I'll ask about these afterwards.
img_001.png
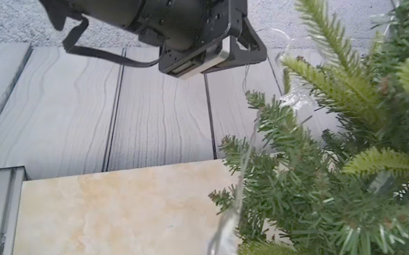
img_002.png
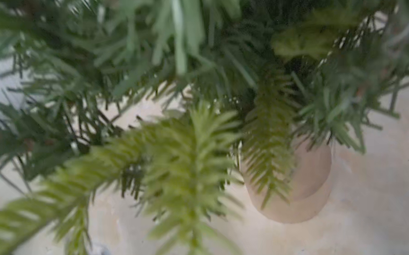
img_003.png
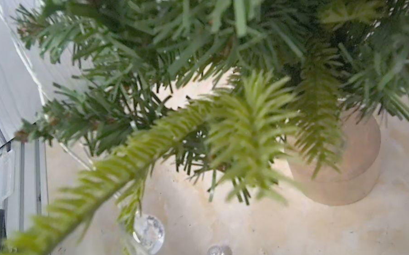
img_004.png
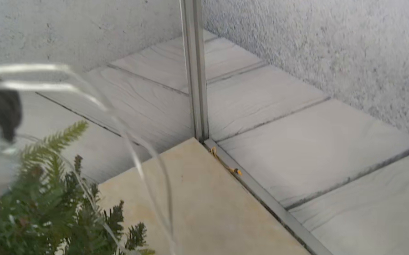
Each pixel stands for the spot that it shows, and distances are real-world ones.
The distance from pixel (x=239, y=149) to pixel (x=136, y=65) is 25cm.
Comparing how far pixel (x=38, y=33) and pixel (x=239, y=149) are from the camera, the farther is pixel (x=239, y=149).
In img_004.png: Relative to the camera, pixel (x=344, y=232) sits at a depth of 42cm.
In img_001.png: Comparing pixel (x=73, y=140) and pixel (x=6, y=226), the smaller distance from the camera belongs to pixel (x=6, y=226).
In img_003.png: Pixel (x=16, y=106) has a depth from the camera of 48cm.
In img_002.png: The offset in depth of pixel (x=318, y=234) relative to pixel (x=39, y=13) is 18cm.
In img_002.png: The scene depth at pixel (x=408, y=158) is 28cm.
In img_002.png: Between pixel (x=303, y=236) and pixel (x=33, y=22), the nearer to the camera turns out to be pixel (x=33, y=22).
